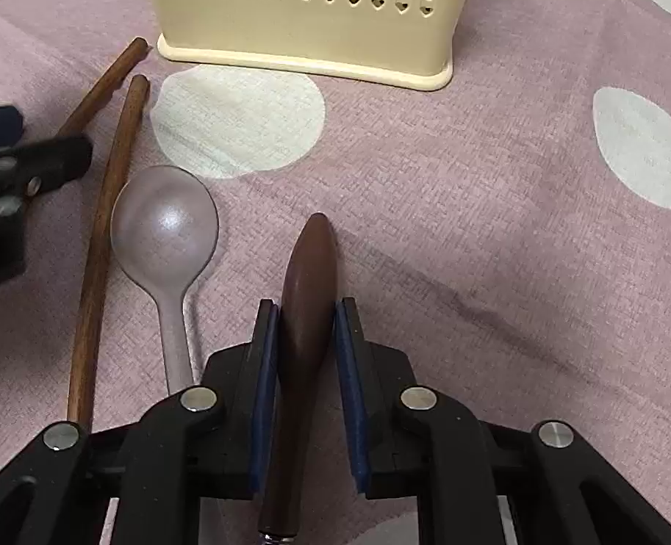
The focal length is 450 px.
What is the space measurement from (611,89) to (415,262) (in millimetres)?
143

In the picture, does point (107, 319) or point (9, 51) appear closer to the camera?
point (107, 319)

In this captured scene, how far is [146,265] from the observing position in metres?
0.13

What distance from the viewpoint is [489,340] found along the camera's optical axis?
0.434 feet

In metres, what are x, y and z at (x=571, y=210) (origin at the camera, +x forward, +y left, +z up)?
(0.152, -0.088, 0.020)

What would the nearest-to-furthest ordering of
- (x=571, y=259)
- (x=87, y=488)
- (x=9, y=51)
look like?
1. (x=87, y=488)
2. (x=571, y=259)
3. (x=9, y=51)

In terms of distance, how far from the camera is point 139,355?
126 millimetres

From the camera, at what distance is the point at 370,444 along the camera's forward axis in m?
0.07

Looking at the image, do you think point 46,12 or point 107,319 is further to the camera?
point 46,12

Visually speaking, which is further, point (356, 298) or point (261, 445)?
point (356, 298)

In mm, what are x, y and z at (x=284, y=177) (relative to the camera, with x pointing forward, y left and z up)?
(152, 17, 33)

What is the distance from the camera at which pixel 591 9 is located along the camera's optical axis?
0.679 feet

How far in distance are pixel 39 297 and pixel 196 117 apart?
90 mm

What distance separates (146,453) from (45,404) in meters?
0.08

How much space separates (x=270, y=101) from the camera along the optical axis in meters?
0.17

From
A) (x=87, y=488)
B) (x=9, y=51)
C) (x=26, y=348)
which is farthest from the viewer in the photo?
(x=9, y=51)

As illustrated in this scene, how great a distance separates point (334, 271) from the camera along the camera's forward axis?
131mm

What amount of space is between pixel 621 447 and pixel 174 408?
13.2 centimetres

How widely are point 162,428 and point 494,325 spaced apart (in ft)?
0.33

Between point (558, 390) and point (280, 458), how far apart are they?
0.09 meters

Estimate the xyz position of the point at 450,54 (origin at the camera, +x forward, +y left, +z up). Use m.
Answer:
(0.175, -0.051, 0.092)

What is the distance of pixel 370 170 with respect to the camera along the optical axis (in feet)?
0.51

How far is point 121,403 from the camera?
120mm
